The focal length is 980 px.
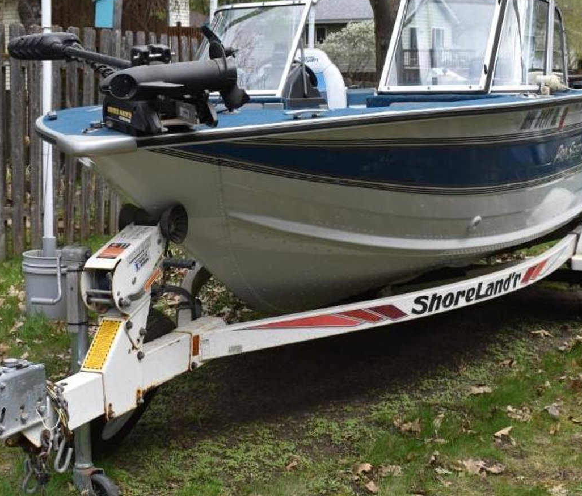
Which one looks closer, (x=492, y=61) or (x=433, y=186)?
(x=433, y=186)

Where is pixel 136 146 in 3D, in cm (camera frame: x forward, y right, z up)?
(395, -62, 41)

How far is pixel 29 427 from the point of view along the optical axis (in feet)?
11.8

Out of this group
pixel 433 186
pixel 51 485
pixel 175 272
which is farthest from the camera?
pixel 175 272

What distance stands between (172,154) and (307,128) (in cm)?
67

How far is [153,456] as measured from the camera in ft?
15.7

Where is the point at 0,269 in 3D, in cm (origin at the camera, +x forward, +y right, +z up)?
(847, -250, -19)

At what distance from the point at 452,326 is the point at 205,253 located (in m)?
2.98

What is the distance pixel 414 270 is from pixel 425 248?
29cm

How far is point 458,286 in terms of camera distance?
5653 millimetres

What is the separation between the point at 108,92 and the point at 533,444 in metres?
2.75

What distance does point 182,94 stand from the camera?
3943 mm

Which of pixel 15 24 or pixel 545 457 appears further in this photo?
pixel 15 24

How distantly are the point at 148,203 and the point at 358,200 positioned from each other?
1220mm

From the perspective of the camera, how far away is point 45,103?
7.05 metres

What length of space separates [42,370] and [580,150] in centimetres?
503

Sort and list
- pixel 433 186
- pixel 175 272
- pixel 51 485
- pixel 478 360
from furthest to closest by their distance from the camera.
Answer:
pixel 175 272 > pixel 478 360 > pixel 433 186 > pixel 51 485

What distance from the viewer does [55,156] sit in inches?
358

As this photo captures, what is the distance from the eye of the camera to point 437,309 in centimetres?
552

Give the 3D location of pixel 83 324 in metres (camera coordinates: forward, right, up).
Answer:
(4.22, -0.89, -0.33)

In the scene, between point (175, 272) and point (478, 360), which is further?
point (175, 272)

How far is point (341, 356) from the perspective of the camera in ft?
21.2

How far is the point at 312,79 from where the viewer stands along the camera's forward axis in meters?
6.81
